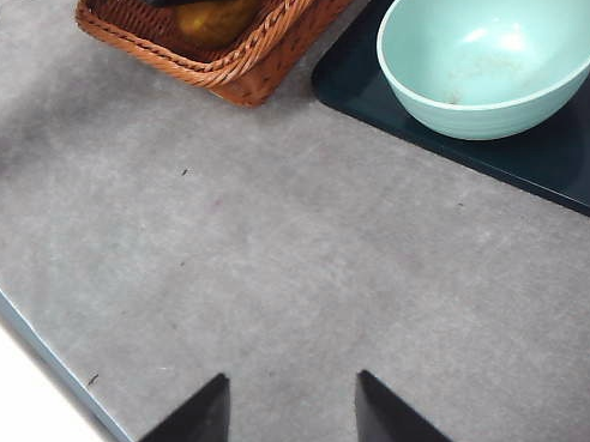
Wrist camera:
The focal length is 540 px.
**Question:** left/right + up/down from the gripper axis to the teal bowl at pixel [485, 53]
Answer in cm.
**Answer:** right 12.6 cm; up 7.0 cm

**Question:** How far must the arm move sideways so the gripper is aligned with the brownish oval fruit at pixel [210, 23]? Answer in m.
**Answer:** left 0.060 m

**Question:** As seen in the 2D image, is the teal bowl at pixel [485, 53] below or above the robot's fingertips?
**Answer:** above

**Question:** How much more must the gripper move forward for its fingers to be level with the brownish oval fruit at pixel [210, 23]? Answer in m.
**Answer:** 0.339 m

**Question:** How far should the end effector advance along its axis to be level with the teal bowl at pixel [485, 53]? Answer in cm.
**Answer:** 27.2 cm

